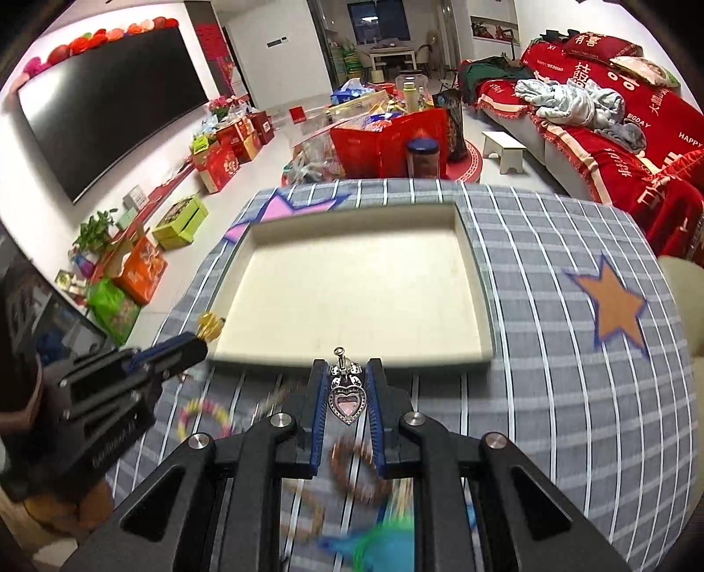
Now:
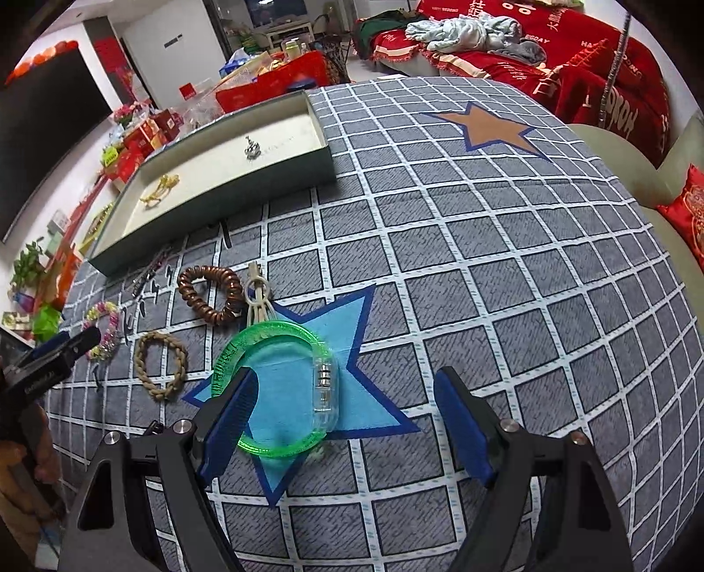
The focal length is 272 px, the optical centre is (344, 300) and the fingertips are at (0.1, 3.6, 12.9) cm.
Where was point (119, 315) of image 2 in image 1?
[233, 430]
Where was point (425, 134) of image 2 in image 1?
[564, 312]
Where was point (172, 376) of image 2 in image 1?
[304, 520]
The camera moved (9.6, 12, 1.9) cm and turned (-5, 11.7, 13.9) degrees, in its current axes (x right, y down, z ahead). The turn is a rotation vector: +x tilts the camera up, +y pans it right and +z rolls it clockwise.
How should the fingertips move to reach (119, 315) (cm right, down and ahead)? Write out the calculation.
In image 1: (233, 430)
Lens distortion: too large to triangulate
Depth: about 19.4 cm
Right of the camera: about -21.6 cm
Down from the camera: about 1.4 cm
Offset = (right, down, depth) - fingertips = (-21.6, 1.4, 19.4) - (0.1, 3.6, 12.9) = (-21.7, -2.2, 6.5) cm
Is that point where the fingertips would close? no
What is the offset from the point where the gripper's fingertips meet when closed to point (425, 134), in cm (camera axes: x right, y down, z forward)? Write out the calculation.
In image 1: (564, 312)
Lens distortion: too large to triangulate
Depth: about 24.2 cm
Right of the camera: about 8.6 cm
Down from the camera: about -17.8 cm
Offset = (right, down, depth) - fingertips = (8.6, -17.8, 24.2) - (0.1, 3.6, 12.9) = (8.5, -21.4, 11.3) cm
Is that point where the fingertips would close? no
